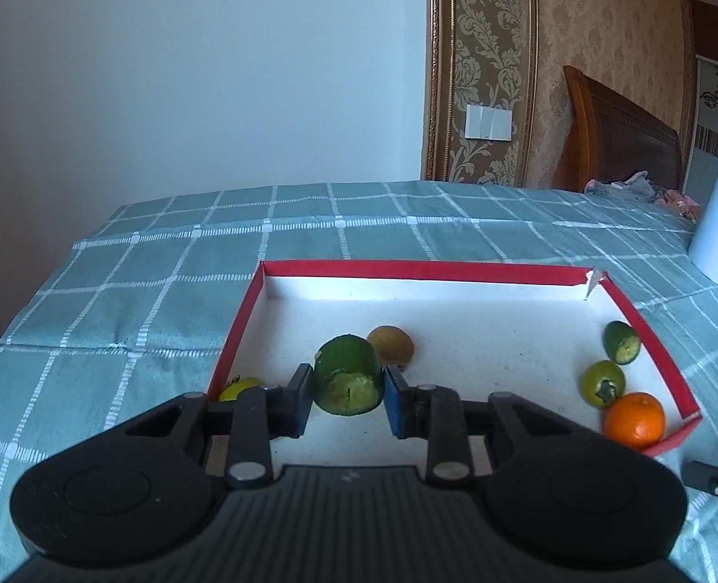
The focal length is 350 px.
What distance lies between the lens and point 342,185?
0.559 meters

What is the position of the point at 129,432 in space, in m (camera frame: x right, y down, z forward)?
(-0.057, 0.035, 0.067)

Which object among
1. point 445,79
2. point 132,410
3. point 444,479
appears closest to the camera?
point 444,479

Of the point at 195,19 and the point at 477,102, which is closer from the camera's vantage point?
the point at 195,19

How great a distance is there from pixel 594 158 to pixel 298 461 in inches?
49.57

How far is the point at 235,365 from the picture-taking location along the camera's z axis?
201 millimetres

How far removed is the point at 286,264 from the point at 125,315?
157mm

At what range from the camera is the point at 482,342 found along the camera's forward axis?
24.8 cm

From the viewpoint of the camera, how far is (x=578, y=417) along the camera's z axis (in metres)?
0.189

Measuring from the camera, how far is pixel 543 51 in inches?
31.37

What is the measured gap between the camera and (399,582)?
35mm

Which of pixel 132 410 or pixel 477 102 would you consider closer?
pixel 132 410

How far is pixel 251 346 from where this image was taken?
230 mm

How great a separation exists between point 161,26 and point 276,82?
0.948ft

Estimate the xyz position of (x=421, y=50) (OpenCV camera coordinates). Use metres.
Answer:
(0.147, -0.547, 0.643)

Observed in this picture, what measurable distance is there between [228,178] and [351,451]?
68.1 cm

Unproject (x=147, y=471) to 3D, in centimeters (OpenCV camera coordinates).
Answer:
(-4.1, 3.6, 5.2)

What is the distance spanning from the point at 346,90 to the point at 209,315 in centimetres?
64.2

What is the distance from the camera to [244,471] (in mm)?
60

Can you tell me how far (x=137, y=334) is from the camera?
0.789 ft

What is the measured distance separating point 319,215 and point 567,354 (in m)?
0.322

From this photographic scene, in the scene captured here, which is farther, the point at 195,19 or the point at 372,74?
the point at 372,74

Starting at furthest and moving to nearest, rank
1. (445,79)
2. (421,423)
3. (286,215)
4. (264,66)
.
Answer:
(445,79), (264,66), (286,215), (421,423)
